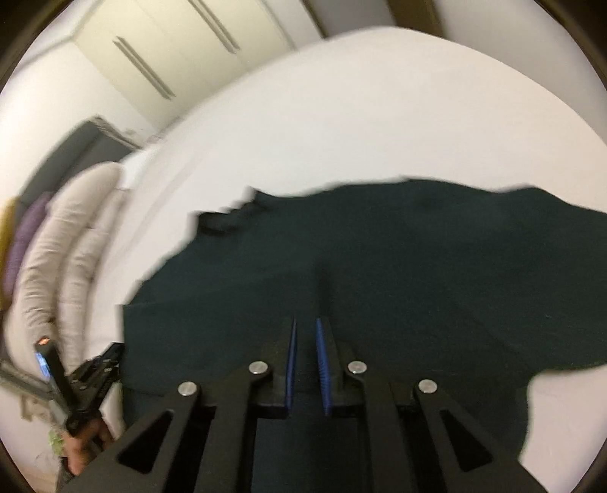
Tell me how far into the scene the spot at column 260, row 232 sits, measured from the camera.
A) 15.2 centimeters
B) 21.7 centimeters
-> B)
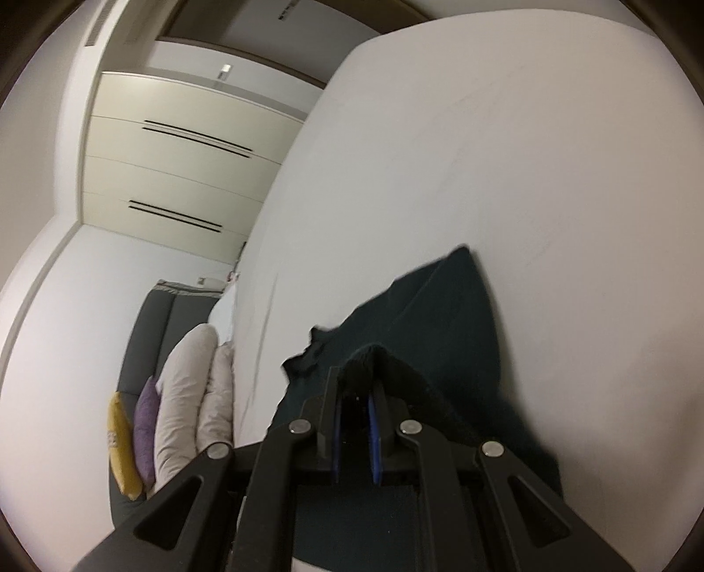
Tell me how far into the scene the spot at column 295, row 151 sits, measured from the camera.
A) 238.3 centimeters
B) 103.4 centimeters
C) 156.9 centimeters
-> B)
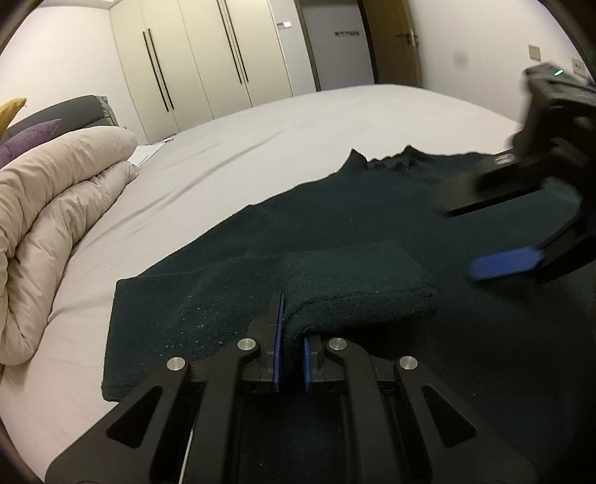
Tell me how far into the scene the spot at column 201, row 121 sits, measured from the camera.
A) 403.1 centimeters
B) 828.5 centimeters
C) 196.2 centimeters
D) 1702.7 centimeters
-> C)
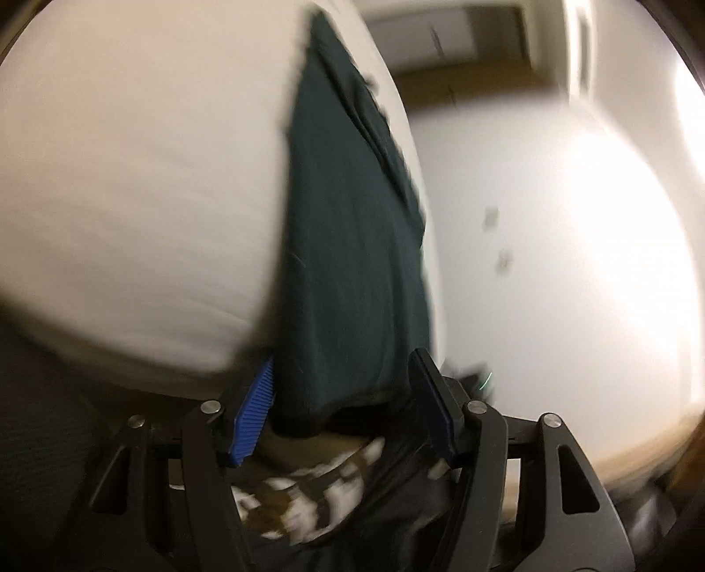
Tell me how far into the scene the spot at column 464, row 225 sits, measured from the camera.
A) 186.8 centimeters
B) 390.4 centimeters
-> A)
